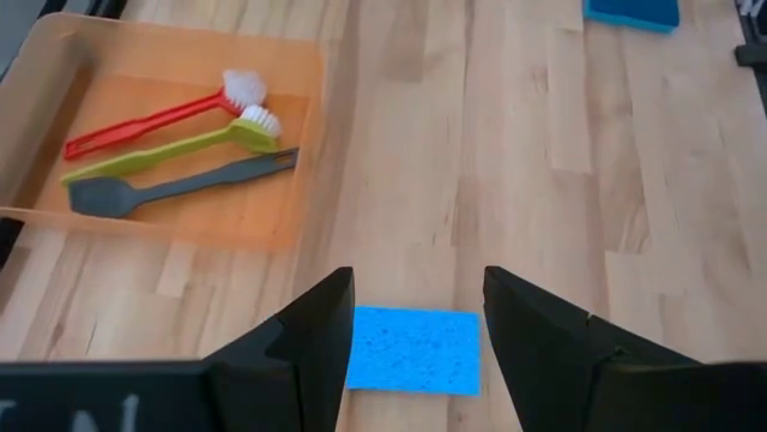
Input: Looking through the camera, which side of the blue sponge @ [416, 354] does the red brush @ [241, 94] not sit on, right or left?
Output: right
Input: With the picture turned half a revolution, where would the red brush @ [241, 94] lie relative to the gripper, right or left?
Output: right
